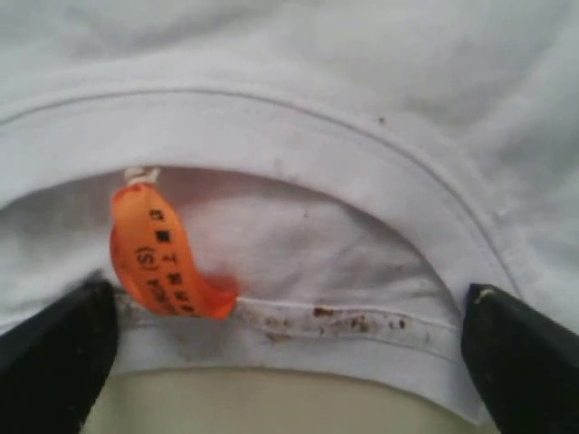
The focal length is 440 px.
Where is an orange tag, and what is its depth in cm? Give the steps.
Location: (154, 253)
Edges: (112, 199), (206, 317)
Apparent span = √((206 − 112)² + (317 − 199)²) = 151 px
Real span ≈ 3.5 cm
Depth = focal length × real span / apparent span = 440 × 3.5 / 151 = 10.2 cm
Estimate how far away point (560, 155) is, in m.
0.113
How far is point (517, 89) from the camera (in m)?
0.109
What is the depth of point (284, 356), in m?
0.127
